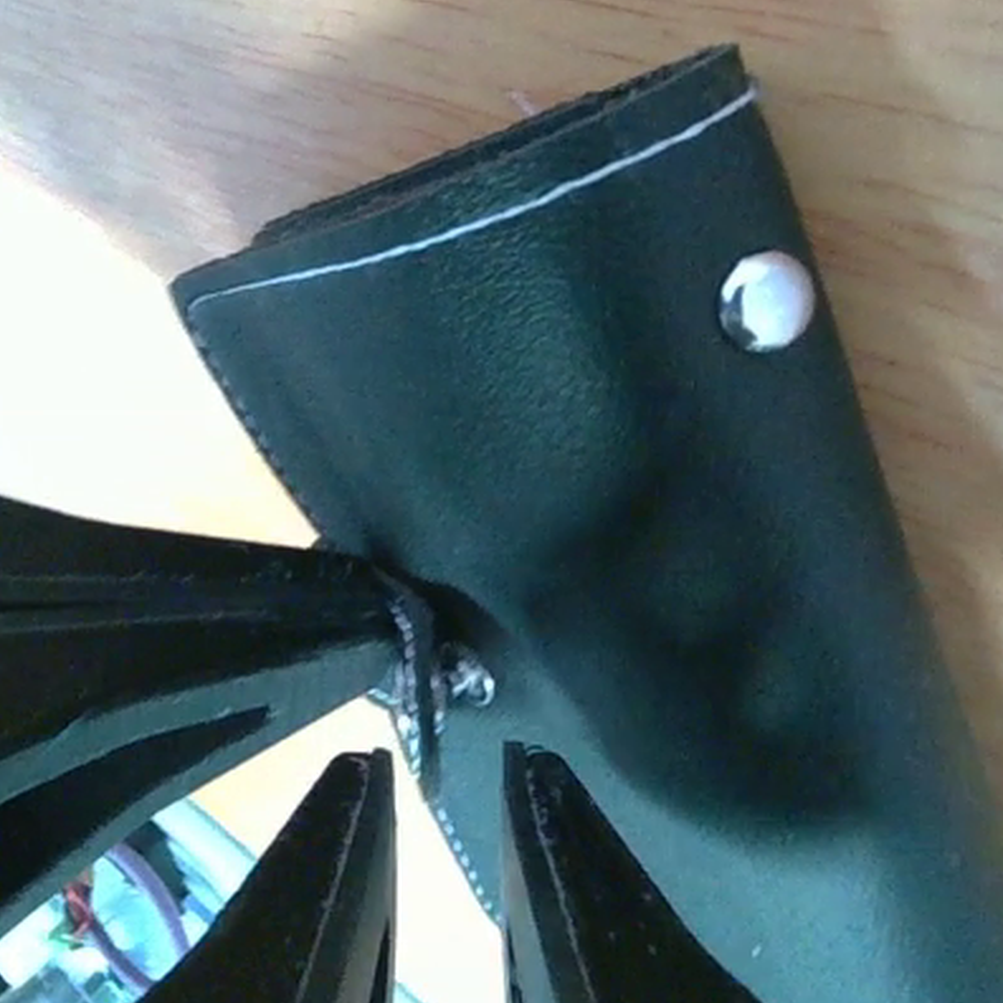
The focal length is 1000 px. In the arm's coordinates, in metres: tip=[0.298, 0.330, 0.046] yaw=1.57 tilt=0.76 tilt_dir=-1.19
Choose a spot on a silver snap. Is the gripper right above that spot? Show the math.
Silver snap: pixel (766, 297)
Going straight down, the gripper lands at: (533, 712)
Offset right in the picture: about 0.011 m
Offset up in the picture: about 0.052 m
Picture right, in the arm's axes = (cos(yaw), sin(yaw)) = (cos(1.57), sin(1.57)) = (0.001, 1.000)
Picture up, in the arm's axes = (-sin(yaw), cos(yaw)) = (-1.000, 0.001)
Move = offset right * picture right + offset up * picture up = 0.011 * (0.001, 1.000) + 0.052 * (-1.000, 0.001) = (-0.052, 0.011) m
Goal = tip + move = (0.298, 0.330) + (-0.052, 0.011) = (0.246, 0.341) m
Distance to move = sqrt((-0.052)^2 + 0.011^2) = 0.053 m
Lined up (within 0.02 m)? 0.053 >= 0.02, so no
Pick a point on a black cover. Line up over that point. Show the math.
Black cover: pixel (474, 355)
Going straight down, the gripper lands at: (533, 712)
Offset right in the picture: about -0.007 m
Offset up in the picture: about 0.043 m
Picture right, in the arm's axes = (cos(yaw), sin(yaw)) = (cos(1.57), sin(1.57)) = (0.001, 1.000)
Picture up, in the arm's axes = (-sin(yaw), cos(yaw)) = (-1.000, 0.001)
Move = offset right * picture right + offset up * picture up = -0.007 * (0.001, 1.000) + 0.043 * (-1.000, 0.001) = (-0.043, -0.007) m
Goal = tip + move = (0.298, 0.330) + (-0.043, -0.007) = (0.255, 0.323) m
Distance to move = sqrt((-0.043)^2 + (-0.007)^2) = 0.044 m
Lined up already (within 0.02 m)? 0.044 >= 0.02, so no
